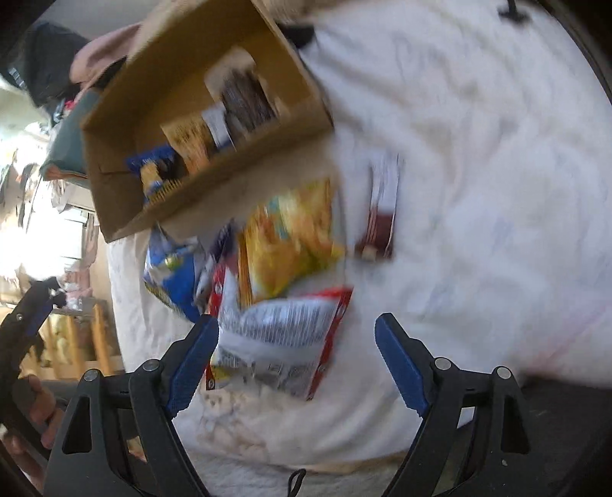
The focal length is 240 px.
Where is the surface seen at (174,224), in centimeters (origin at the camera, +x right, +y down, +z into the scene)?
(-16.0, -3.9, 28.0)

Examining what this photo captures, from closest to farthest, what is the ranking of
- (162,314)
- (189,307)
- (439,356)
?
(439,356) < (189,307) < (162,314)

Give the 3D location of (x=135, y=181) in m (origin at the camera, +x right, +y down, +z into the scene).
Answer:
(-0.237, -0.107, 0.278)

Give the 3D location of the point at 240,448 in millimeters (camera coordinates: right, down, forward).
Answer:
(-62, 214, 189)

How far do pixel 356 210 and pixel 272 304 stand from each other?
9.7cm

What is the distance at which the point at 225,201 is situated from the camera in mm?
248

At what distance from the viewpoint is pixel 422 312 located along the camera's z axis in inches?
5.74

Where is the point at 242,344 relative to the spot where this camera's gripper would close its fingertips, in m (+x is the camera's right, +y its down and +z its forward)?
(-0.034, 0.019, 0.005)

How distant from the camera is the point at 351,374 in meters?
0.159

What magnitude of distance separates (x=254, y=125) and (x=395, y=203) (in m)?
0.168

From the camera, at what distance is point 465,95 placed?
13.5cm

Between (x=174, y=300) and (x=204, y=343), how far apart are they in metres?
0.133

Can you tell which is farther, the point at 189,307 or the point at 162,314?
the point at 162,314

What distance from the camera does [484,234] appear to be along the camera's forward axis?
129 millimetres

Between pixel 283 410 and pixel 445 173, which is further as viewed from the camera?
pixel 283 410

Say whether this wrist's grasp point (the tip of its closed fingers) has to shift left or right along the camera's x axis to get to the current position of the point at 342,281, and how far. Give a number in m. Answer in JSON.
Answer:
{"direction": "right", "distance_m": 0.034}

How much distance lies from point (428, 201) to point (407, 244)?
0.037m

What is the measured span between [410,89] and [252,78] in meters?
0.171

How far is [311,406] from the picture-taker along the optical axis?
0.167 metres

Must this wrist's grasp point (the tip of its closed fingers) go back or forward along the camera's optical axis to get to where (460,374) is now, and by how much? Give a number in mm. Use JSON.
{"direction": "back", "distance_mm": 69}

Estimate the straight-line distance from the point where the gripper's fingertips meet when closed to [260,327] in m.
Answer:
0.026

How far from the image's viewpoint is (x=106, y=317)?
48.23 inches

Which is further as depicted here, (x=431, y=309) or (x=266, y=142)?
(x=266, y=142)

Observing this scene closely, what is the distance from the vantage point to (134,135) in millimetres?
276

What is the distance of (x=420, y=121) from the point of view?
6.29 inches

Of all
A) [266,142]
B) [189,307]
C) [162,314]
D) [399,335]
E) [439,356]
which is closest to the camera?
[399,335]

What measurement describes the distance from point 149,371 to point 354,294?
144mm
